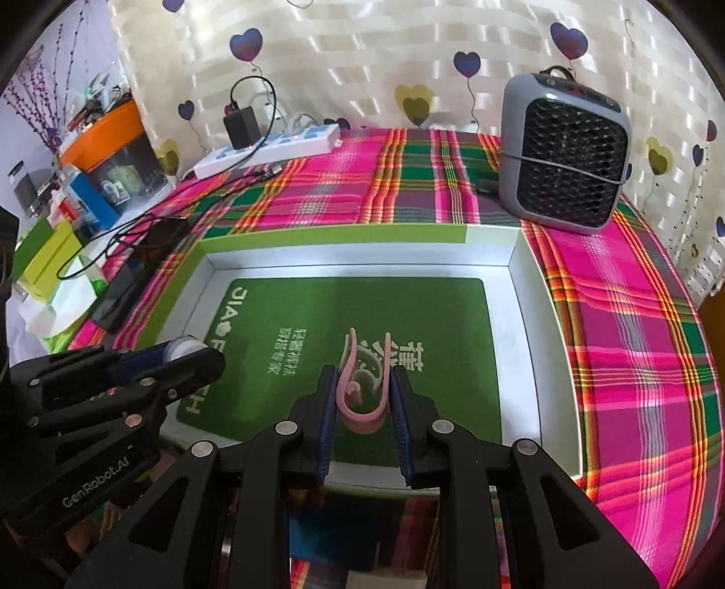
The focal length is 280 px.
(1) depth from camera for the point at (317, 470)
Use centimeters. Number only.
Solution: 6.7
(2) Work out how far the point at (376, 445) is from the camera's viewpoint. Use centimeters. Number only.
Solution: 12.1
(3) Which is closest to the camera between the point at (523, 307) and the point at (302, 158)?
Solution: point at (523, 307)
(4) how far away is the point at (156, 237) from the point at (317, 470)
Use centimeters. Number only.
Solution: 34.0
